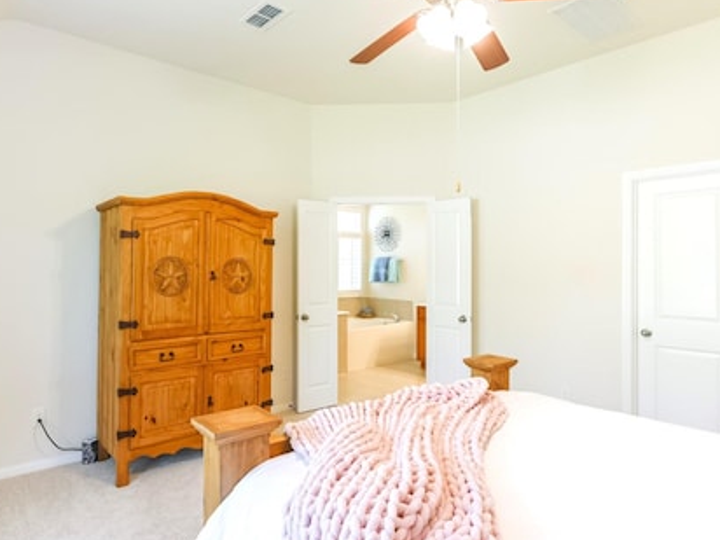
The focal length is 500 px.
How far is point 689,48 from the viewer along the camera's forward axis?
3.20m

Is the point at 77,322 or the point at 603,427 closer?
the point at 603,427

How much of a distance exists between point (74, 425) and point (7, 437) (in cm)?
36

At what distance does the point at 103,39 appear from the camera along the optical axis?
10.5 feet

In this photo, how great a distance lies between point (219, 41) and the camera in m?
3.25

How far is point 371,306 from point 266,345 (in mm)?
4344

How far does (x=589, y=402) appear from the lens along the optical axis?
12.1 feet

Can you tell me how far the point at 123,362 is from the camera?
2.85 m

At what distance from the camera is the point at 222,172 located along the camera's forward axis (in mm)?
3933

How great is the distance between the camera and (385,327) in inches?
248

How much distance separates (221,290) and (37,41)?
1.93 metres

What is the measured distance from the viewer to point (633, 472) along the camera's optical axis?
140 centimetres

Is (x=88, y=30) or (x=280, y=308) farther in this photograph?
(x=280, y=308)

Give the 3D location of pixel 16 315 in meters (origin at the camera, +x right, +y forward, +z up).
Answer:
(-2.10, 2.94, -0.28)

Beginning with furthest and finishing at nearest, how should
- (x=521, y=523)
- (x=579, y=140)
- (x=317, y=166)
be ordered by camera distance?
1. (x=317, y=166)
2. (x=579, y=140)
3. (x=521, y=523)

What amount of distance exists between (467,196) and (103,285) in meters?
2.97

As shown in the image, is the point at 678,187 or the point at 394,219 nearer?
the point at 678,187

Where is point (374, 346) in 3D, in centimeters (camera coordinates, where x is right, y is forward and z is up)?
(17, 620, -95)

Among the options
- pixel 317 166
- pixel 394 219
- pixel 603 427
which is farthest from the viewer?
pixel 394 219

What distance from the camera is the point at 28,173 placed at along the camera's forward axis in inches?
118

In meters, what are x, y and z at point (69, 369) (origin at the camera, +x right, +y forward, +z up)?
(-1.89, 3.13, -0.64)

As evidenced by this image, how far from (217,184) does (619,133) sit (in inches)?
117

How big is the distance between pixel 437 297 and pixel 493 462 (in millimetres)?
3007
